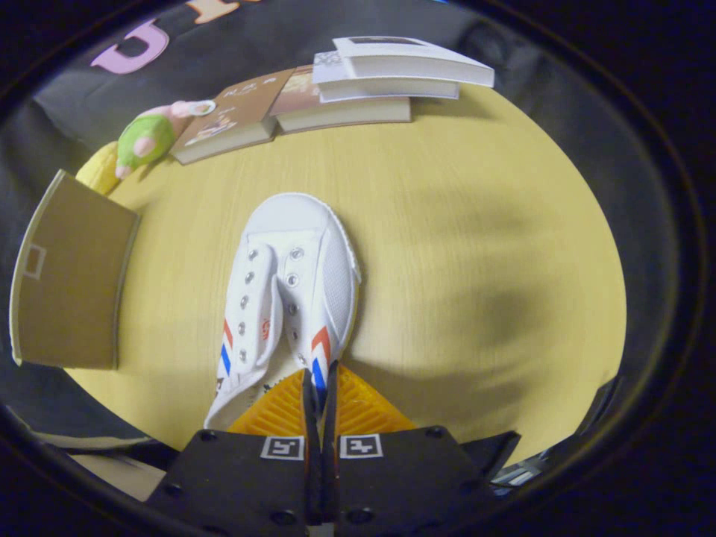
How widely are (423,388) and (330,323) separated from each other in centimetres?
9.6

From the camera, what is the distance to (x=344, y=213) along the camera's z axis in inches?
8.30

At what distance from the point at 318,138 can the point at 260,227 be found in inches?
6.35

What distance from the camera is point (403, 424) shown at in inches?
3.14

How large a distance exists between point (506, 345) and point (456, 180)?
169 millimetres

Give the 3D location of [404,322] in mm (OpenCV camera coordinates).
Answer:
(35, 45, 176)

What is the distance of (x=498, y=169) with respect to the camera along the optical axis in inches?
8.00

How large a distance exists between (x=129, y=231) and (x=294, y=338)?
0.326 meters

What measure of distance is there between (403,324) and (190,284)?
0.213 metres

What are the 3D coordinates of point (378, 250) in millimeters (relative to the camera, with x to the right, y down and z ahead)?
(17, -16, 196)

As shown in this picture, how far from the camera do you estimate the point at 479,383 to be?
0.153m

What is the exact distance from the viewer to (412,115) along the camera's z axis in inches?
9.35

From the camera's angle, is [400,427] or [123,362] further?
[123,362]

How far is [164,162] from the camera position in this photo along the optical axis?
0.972ft

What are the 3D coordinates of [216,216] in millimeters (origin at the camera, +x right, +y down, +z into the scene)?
(-154, -69, 234)

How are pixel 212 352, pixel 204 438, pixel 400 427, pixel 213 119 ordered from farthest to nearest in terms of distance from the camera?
pixel 213 119
pixel 212 352
pixel 400 427
pixel 204 438

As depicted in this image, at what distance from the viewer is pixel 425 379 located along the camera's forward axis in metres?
0.160

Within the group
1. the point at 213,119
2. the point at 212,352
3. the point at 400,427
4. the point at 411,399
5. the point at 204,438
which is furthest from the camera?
the point at 213,119

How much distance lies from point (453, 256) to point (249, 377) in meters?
0.177

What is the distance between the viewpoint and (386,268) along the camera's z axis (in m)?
0.191

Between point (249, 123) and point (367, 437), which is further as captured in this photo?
point (249, 123)

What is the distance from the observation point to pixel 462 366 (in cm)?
15.9

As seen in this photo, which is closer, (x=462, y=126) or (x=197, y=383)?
(x=197, y=383)
